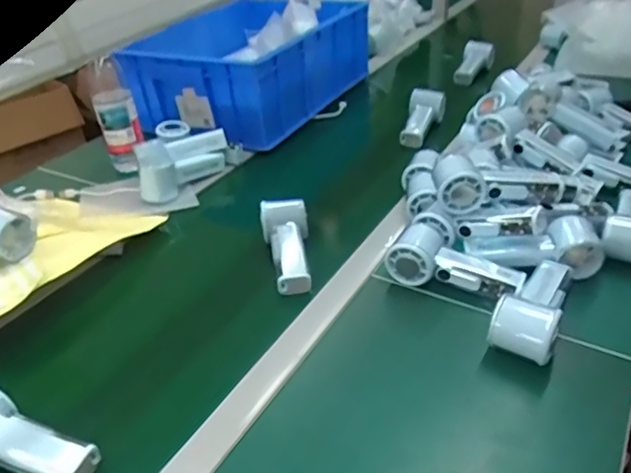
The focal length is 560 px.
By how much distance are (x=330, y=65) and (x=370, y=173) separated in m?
0.517

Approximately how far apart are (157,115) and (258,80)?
0.890 feet

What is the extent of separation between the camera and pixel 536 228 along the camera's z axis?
641 millimetres

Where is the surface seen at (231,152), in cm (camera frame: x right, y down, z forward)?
(-14.8, -14.8, 97.9)

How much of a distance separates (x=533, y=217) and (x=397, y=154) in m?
0.976

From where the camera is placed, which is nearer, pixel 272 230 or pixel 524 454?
pixel 524 454

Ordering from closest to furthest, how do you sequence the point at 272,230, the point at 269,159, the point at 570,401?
the point at 570,401
the point at 272,230
the point at 269,159

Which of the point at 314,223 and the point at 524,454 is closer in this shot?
the point at 524,454

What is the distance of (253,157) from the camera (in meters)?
1.051

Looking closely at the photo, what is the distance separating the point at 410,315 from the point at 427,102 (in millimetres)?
576

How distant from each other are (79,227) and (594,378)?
2.186 ft

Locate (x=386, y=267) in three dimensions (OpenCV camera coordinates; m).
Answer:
(0.087, 0.038, 0.674)

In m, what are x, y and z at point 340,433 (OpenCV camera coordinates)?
(0.023, 0.177, 0.498)

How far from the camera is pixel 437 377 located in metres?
0.559

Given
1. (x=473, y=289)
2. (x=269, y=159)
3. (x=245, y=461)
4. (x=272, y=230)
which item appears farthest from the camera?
(x=269, y=159)

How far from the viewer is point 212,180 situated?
37.88 inches

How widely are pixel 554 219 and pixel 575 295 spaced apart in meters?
0.102

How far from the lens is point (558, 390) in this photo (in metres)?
0.539

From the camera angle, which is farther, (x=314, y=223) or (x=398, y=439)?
(x=314, y=223)

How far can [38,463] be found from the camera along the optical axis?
1.527 ft

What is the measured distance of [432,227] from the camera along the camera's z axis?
2.253ft

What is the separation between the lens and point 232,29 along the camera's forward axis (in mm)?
1427

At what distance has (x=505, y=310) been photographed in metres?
0.563
